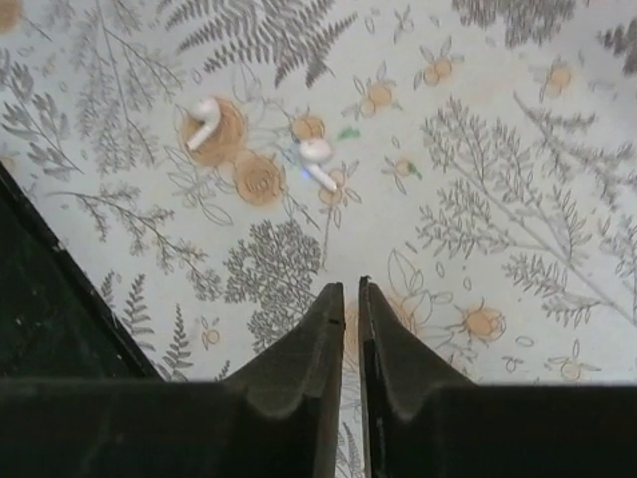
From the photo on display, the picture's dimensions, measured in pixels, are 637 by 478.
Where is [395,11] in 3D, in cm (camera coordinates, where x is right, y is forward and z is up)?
(4.3, 28.6, 12.7)

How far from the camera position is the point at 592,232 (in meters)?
0.251

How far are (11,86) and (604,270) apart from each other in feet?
1.207

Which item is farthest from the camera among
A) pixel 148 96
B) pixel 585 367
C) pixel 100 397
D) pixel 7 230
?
pixel 7 230

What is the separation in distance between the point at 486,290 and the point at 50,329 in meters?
0.256

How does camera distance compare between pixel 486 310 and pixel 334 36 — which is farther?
pixel 334 36

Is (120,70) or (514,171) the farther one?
(120,70)

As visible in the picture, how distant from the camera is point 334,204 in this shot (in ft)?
0.936

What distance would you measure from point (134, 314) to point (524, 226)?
0.726 feet

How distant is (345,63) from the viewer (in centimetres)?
29.0

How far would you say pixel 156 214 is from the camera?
0.311m

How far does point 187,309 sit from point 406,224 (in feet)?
0.431

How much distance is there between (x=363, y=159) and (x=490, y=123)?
0.228 ft

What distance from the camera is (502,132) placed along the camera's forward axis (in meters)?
0.266

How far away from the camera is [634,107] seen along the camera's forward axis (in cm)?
25.1

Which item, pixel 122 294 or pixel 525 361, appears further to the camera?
pixel 122 294

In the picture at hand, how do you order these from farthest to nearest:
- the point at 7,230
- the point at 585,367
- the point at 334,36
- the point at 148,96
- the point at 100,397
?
the point at 7,230 → the point at 148,96 → the point at 334,36 → the point at 585,367 → the point at 100,397

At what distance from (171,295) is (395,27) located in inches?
7.72

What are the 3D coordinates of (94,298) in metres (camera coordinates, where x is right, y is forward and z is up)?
(-0.132, 0.320, -0.035)

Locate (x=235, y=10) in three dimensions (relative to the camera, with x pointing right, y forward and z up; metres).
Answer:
(-0.049, 0.310, 0.135)

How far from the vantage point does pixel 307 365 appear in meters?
0.094

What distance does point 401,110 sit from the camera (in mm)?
280

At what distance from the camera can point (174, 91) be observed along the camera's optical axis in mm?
315
